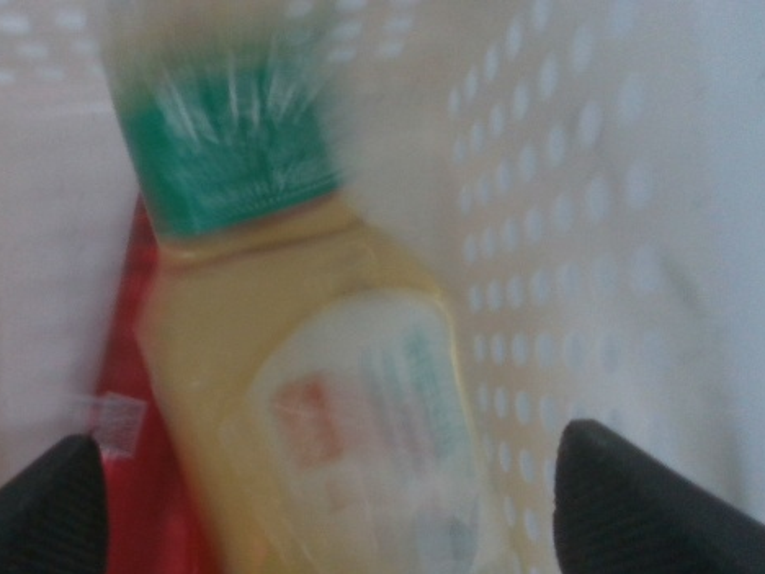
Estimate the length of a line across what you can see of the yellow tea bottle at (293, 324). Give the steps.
Actual size ≈ 9.5 cm
Edges: (145, 353), (444, 296)
Size in the image = √((444 - 145)² + (353 - 296)²) = 304 px
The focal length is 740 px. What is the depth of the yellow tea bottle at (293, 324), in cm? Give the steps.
Distance = focal length · actual size / size in the image = 740 · 9.5 / 304 = 23.1 cm
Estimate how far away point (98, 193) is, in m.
0.246
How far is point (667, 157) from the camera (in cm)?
26.8
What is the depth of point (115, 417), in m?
0.214
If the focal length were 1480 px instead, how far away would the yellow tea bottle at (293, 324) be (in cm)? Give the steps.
Distance = focal length · actual size / size in the image = 1480 · 9.5 / 304 = 46.2 cm
